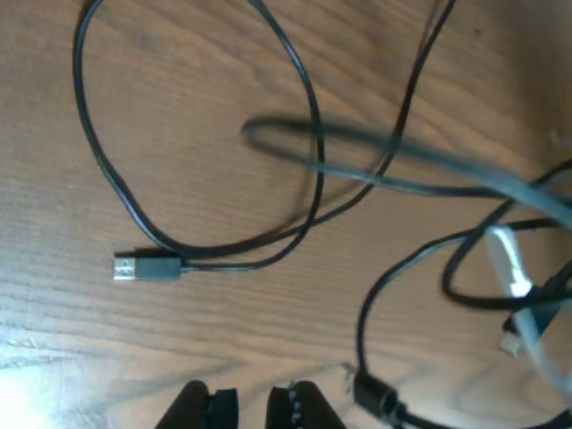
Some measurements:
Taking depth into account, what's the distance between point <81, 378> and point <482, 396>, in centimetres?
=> 38.3
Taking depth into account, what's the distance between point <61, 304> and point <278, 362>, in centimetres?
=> 16.0
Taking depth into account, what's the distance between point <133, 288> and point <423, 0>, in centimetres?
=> 29.0
